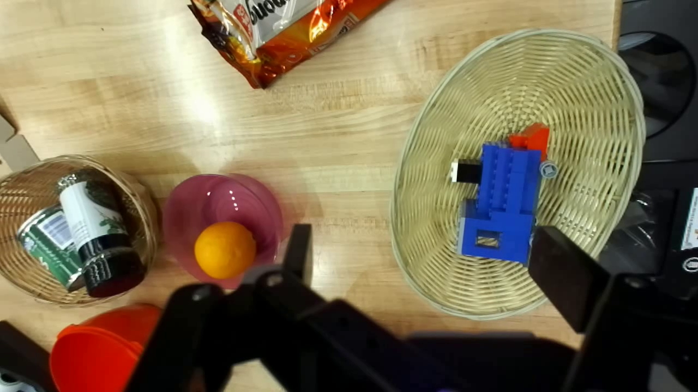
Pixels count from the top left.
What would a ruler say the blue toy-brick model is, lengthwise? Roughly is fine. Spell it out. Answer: three inches
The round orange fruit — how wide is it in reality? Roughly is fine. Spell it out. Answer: two inches
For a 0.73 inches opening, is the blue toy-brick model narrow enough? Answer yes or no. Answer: no
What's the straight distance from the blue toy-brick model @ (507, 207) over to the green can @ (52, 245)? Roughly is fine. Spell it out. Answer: seventeen inches
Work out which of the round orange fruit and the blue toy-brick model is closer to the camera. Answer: the blue toy-brick model
